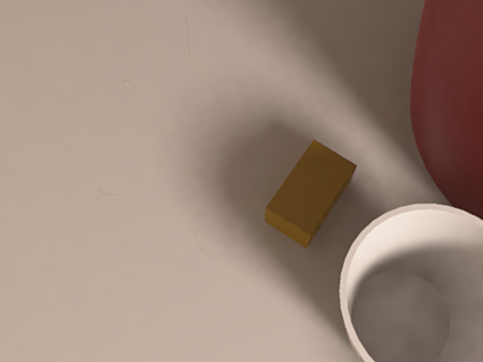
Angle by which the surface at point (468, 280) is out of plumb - 10 degrees
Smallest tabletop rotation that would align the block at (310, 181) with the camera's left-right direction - 55 degrees
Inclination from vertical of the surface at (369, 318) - 90 degrees
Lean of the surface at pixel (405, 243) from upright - 10 degrees
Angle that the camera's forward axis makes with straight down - 21 degrees
